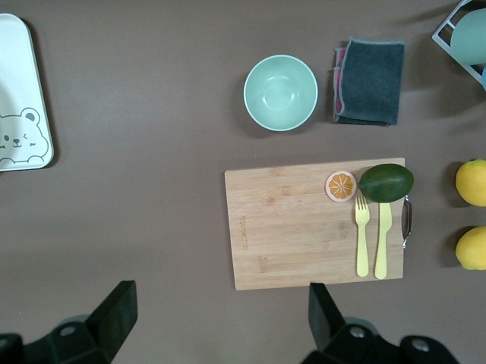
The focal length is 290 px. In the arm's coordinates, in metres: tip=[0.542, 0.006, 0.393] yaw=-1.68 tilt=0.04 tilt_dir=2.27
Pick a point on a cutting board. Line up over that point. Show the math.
Cutting board: at (294, 236)
Going straight down, the gripper lands at: (242, 186)
Gap right in the image: about 0.096 m
Gap up in the image: about -0.098 m
Image right, in the arm's axes = (cos(yaw), sin(yaw)) = (cos(-1.68), sin(-1.68)) = (-0.109, -0.994)
Image up, in the arm's axes = (-sin(yaw), cos(yaw)) = (0.994, -0.109)
Move = gap right * image right + gap up * image up = 0.096 * (-0.109, -0.994) + (-0.098) * (0.994, -0.109) = (-0.108, -0.085) m
New position = tip + move = (0.542, 0.006) + (-0.108, -0.085) = (0.434, -0.079) m
Distance to move = sqrt((-0.108)^2 + (-0.085)^2) = 0.137 m
Lined up before the move (within 0.02 m)? 0.137 >= 0.02, so no
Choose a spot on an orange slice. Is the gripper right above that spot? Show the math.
Orange slice: at (342, 183)
Going straight down, the gripper lands at: (242, 186)
Gap right in the image: about 0.181 m
Gap up in the image: about 0.003 m
Image right, in the arm's axes = (cos(yaw), sin(yaw)) = (cos(-1.68), sin(-1.68)) = (-0.109, -0.994)
Image up, in the arm's axes = (-sin(yaw), cos(yaw)) = (0.994, -0.109)
Move = gap right * image right + gap up * image up = 0.181 * (-0.109, -0.994) + 0.003 * (0.994, -0.109) = (-0.017, -0.180) m
New position = tip + move = (0.542, 0.006) + (-0.017, -0.180) = (0.525, -0.174) m
Distance to move = sqrt((-0.017)^2 + (-0.180)^2) = 0.181 m
Lined up (within 0.02 m)? 0.181 >= 0.02, so no
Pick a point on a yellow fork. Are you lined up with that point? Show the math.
Yellow fork: at (361, 211)
Going straight down, the gripper lands at: (242, 186)
Gap right in the image: about 0.219 m
Gap up in the image: about -0.049 m
Image right, in the arm's axes = (cos(yaw), sin(yaw)) = (cos(-1.68), sin(-1.68)) = (-0.109, -0.994)
Image up, in the arm's axes = (-sin(yaw), cos(yaw)) = (0.994, -0.109)
Move = gap right * image right + gap up * image up = 0.219 * (-0.109, -0.994) + (-0.049) * (0.994, -0.109) = (-0.073, -0.212) m
New position = tip + move = (0.542, 0.006) + (-0.073, -0.212) = (0.469, -0.206) m
Distance to move = sqrt((-0.073)^2 + (-0.212)^2) = 0.224 m
Lined up (within 0.02 m)? 0.224 >= 0.02, so no
